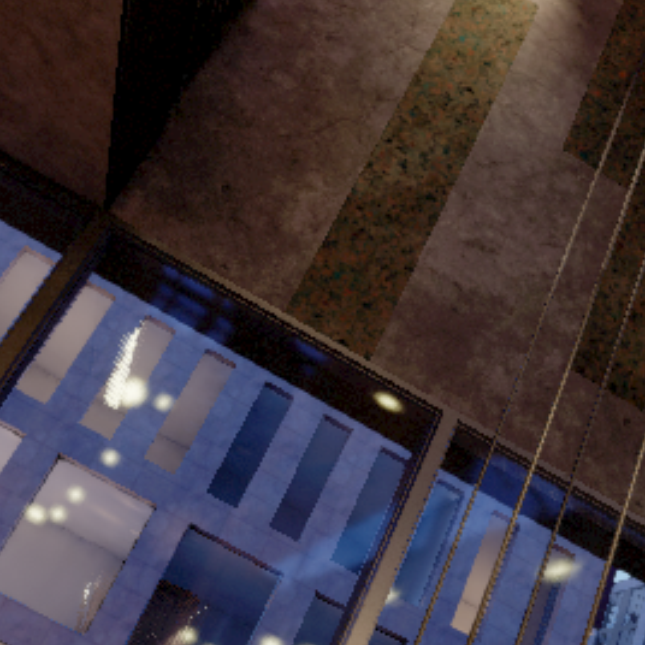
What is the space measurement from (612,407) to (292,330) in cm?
184

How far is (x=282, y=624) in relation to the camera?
19621 mm

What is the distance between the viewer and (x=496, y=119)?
5.12m

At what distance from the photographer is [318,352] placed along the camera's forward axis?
402 cm

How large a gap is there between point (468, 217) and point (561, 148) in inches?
36.5

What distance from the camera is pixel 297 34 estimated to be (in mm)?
4914

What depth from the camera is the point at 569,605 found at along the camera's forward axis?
22.7 metres

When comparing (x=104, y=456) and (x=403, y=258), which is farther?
(x=104, y=456)

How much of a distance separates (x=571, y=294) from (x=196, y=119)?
7.54 feet

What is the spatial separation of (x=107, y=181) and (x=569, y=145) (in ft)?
9.57

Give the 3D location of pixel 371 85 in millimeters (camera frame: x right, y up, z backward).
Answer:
(258, 1300, -4916)

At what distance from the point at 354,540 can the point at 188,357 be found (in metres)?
11.7

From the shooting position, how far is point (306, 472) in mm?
26800

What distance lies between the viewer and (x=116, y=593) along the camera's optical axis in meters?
18.6

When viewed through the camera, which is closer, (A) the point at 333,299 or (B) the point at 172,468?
(A) the point at 333,299

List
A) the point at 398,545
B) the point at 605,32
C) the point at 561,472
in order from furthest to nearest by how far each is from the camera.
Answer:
the point at 605,32 > the point at 561,472 > the point at 398,545

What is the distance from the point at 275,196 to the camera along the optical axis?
170 inches

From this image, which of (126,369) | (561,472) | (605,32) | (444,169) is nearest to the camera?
(561,472)

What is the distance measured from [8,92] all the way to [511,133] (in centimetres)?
293

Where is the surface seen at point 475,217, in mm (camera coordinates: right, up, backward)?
(845, 535, -4695)

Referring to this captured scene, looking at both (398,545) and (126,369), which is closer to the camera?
(398,545)

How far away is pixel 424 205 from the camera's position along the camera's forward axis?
4619 mm

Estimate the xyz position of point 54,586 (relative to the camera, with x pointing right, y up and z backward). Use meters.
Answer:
(-9.57, -9.33, -25.43)
